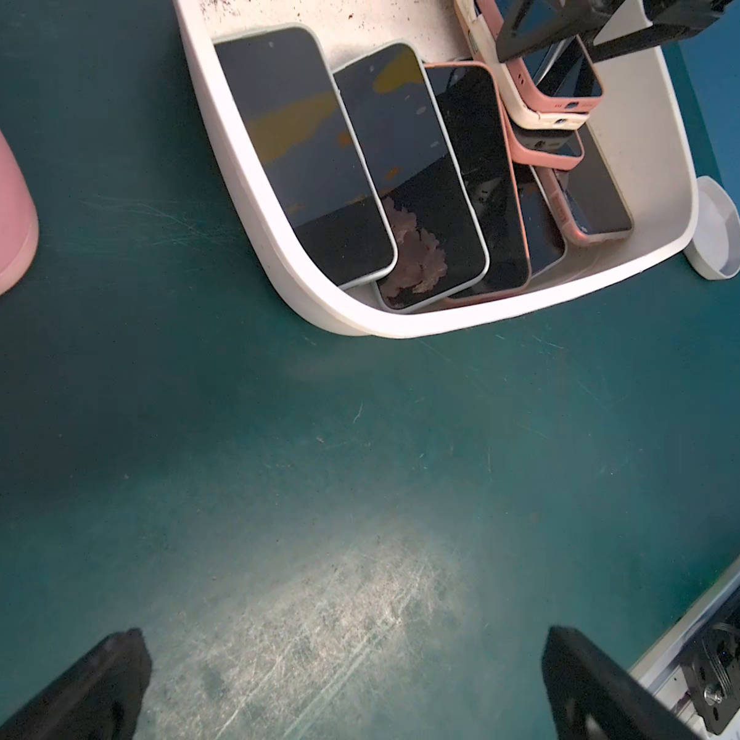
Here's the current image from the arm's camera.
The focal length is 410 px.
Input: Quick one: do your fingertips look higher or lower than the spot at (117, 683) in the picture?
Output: In the picture, the fingertips appear higher than the spot at (117, 683).
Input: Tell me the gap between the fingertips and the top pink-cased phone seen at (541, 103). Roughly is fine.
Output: The Euclidean distance from the gripper fingertips to the top pink-cased phone seen at (541, 103) is 13 inches.
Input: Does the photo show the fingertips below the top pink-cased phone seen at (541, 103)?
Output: Yes.
